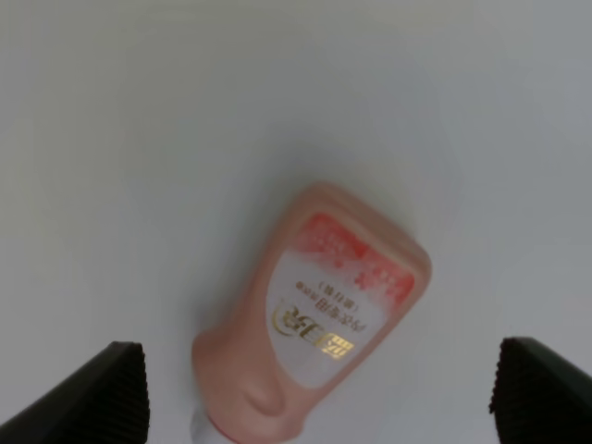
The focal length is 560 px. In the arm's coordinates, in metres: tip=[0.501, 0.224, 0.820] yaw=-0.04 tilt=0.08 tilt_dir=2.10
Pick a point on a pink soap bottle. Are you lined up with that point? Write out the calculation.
Pink soap bottle: at (339, 275)
Where the gripper would land: (318, 261)
Gap right in the picture ≈ 0.007 m
Gap up in the picture ≈ -0.004 m
Picture right, in the arm's axes = (cos(yaw), sin(yaw)) = (cos(-0.04), sin(-0.04)) = (0.999, -0.040)
Picture up, in the arm's axes = (-sin(yaw), cos(yaw)) = (0.040, 0.999)
Move = gap right × picture right + gap up × picture up = 0.007 × (0.999, -0.040) + (-0.004) × (0.040, 0.999) = (0.007, -0.004) m
New position = tip + move = (0.501, 0.224) + (0.007, -0.004) = (0.508, 0.220) m
Length of the move = √(0.007² + (-0.004)²) = 0.008 m
Lined up (within 0.02 m)? 0.008 < 0.02, so yes
